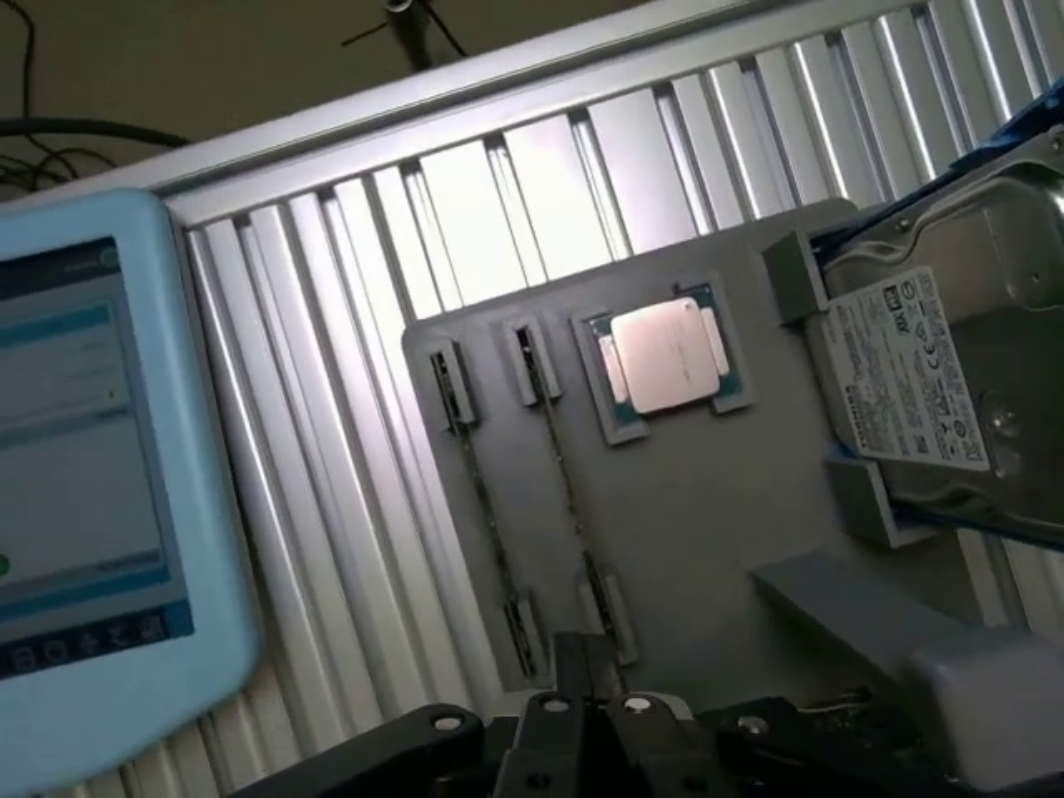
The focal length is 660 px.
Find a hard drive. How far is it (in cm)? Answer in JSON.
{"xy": [936, 344], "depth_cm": 19.0}
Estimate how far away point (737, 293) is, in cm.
28.2
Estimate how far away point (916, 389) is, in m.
0.21
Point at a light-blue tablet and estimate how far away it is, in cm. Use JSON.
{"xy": [130, 627], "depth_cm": 25.9}
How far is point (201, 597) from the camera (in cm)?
25.6
